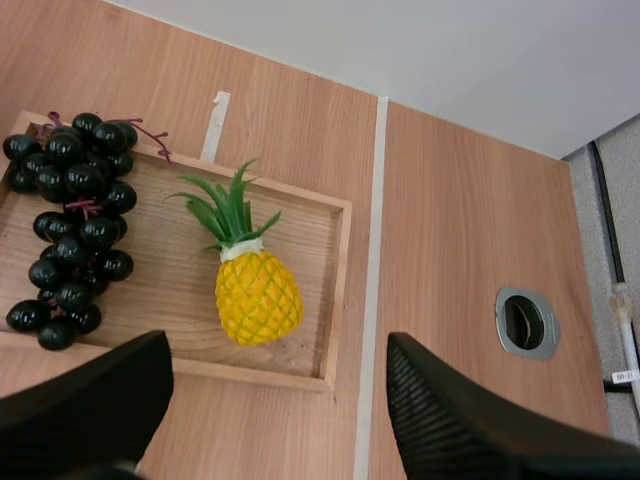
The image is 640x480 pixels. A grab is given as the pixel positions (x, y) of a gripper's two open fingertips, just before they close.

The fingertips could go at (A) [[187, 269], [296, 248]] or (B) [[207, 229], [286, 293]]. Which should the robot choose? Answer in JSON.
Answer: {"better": "A", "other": "too_narrow"}

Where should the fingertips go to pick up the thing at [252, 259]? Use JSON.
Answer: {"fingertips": [[197, 270], [281, 246]]}

